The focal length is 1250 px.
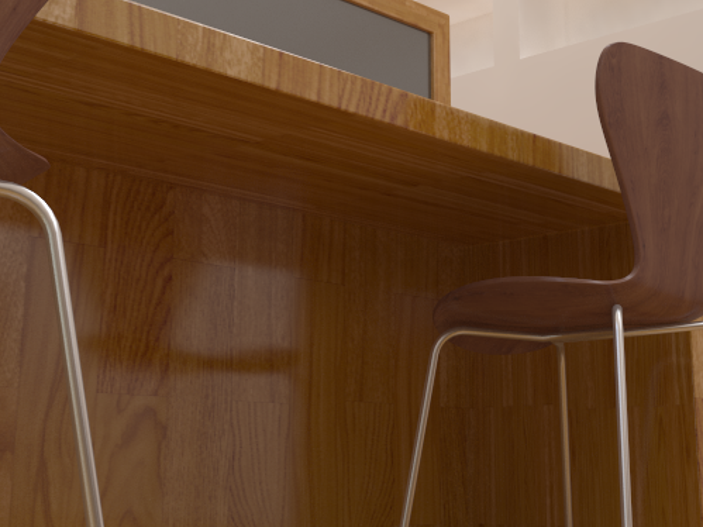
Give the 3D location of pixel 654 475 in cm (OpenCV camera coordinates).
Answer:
(47, 33, 196)

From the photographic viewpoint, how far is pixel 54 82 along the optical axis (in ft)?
4.36

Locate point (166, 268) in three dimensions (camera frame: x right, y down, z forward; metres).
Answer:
(-0.26, 0.01, 1.79)

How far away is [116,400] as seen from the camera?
5.59ft

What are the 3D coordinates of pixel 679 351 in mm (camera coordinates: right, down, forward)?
(510, 136, 1950)

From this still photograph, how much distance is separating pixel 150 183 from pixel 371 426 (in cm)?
56

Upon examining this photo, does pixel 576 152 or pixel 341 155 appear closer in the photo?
pixel 341 155

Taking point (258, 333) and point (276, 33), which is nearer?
point (258, 333)

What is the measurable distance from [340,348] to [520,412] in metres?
0.35

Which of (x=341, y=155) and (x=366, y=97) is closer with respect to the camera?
(x=366, y=97)

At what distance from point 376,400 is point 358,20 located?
676mm

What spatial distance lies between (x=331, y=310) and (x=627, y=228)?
502 mm

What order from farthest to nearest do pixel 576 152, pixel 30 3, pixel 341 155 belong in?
pixel 576 152 > pixel 341 155 > pixel 30 3

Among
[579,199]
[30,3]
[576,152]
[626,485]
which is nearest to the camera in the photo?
[30,3]

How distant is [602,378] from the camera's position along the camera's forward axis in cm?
204

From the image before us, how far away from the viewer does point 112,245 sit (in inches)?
67.9

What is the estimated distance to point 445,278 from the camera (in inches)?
88.0

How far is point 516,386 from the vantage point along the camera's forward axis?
7.09 feet

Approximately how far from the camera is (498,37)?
328cm

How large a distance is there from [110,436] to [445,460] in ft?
2.28

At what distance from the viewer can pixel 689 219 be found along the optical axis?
1.66 metres

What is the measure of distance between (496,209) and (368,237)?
25cm

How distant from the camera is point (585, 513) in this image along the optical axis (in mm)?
2036
